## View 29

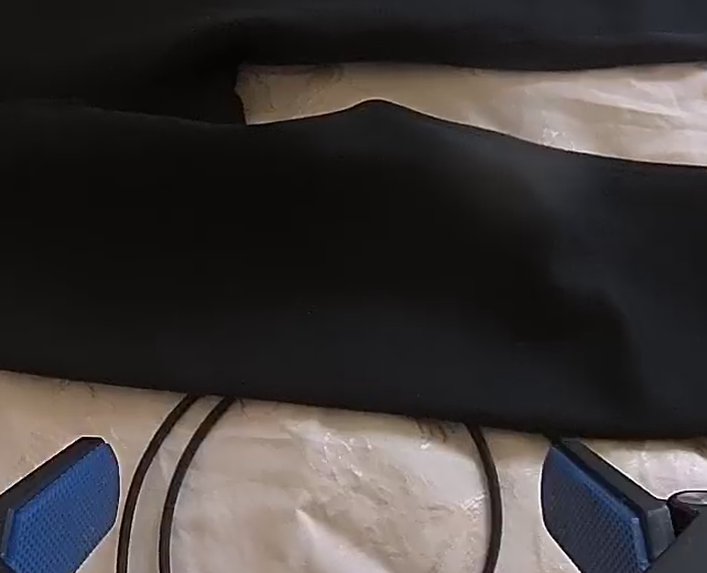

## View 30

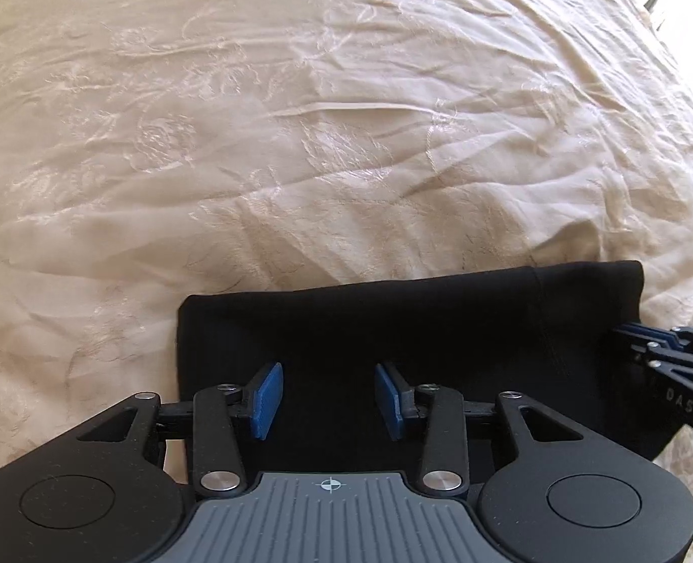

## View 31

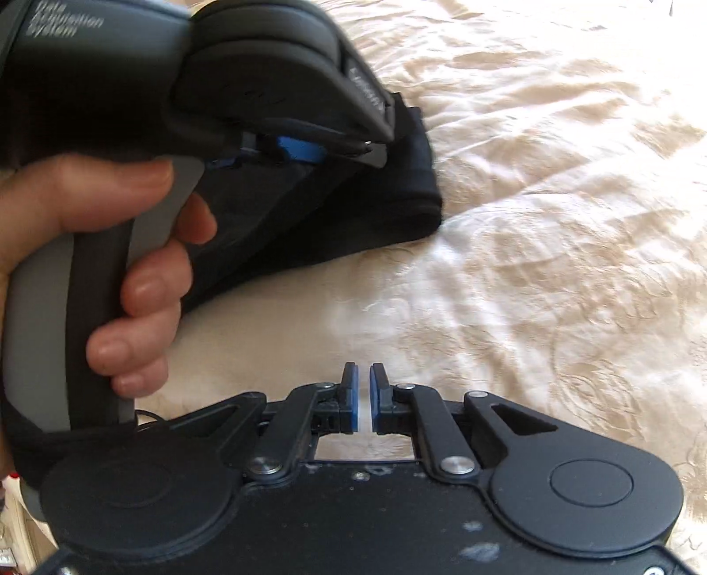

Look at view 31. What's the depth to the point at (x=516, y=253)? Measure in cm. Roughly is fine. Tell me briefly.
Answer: Approximately 18 centimetres.
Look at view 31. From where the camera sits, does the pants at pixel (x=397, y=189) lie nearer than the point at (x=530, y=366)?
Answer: no
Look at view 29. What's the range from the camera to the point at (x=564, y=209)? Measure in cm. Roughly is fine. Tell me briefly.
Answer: I'd estimate 28 centimetres.
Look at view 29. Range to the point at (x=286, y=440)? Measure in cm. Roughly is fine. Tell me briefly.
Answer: Close to 26 centimetres.
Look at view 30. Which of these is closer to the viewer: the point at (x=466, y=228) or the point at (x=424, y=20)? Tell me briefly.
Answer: The nearer one is the point at (x=466, y=228).
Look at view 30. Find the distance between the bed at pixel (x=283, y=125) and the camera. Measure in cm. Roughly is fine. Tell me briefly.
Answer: The camera is 21 centimetres from the bed at pixel (x=283, y=125).
